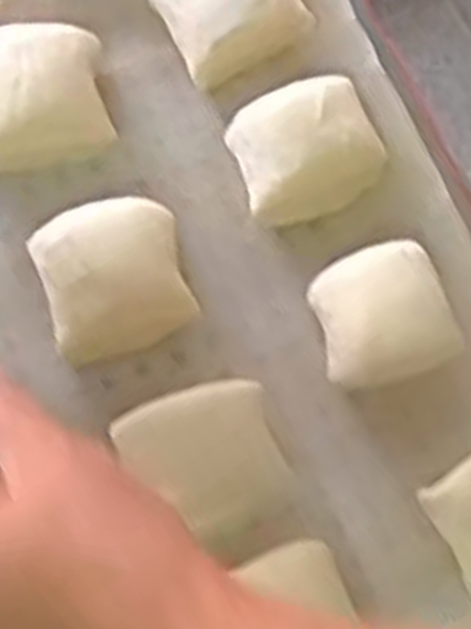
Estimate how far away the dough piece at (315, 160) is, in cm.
55.1
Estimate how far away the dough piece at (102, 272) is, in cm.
52.5
